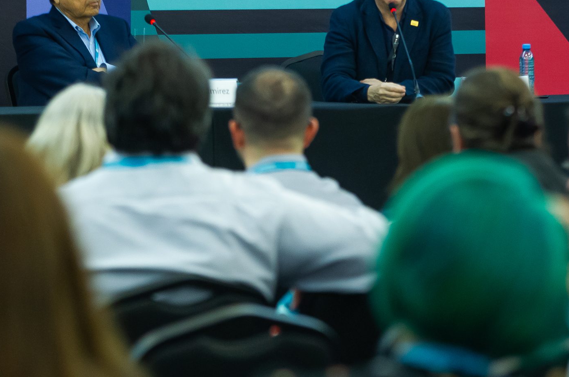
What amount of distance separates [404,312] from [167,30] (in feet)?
28.3

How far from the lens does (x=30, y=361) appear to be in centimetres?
139

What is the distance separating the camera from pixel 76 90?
4.44 metres

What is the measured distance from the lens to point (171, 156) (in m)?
3.16

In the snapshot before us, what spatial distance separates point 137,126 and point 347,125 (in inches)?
155

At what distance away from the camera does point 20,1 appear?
379 inches

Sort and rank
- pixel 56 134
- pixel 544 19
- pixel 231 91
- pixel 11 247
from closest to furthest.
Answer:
pixel 11 247
pixel 56 134
pixel 231 91
pixel 544 19

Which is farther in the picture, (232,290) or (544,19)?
(544,19)

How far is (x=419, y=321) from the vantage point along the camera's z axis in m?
1.54

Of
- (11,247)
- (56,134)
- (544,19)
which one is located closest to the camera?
(11,247)

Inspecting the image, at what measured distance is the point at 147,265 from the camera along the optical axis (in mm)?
2828

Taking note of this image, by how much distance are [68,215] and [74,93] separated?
298cm

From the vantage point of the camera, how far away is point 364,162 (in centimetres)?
710

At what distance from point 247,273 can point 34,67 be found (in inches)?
207

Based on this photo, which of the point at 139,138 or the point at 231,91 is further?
the point at 231,91

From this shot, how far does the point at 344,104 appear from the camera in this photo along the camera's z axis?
720 centimetres

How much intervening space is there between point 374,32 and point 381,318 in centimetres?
643

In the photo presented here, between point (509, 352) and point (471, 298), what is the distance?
8cm

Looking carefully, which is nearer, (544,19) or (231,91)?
(231,91)

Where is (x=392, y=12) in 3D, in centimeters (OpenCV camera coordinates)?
(51, -83, 814)

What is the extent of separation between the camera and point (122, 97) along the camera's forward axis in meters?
3.20

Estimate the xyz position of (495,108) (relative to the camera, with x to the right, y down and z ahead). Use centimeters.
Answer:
(47, -18, 381)

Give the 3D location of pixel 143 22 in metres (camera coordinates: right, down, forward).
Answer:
(-0.82, -0.96, 9.94)
